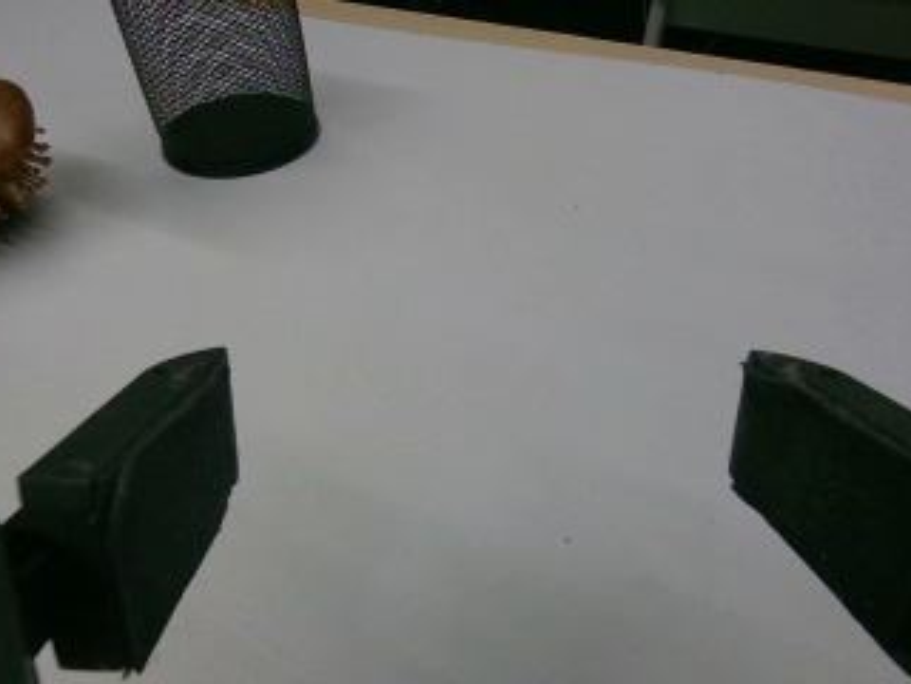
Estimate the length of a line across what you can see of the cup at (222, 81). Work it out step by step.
True size ≈ 7.7 cm
Endpoints: (143, 94), (306, 68)
Size in the image = √((306 - 143)² + (94 - 68)²) = 165 px
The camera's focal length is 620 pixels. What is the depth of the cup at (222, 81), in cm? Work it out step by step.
Distance = focal length · true size / size in the image = 620 · 7.7 / 165 = 28.9 cm
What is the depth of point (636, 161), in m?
0.300
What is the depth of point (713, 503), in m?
0.170
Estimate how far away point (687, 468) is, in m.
0.178
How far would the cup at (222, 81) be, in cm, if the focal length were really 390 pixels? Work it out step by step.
Distance = focal length · true size / size in the image = 390 · 7.7 / 165 = 18.2 cm
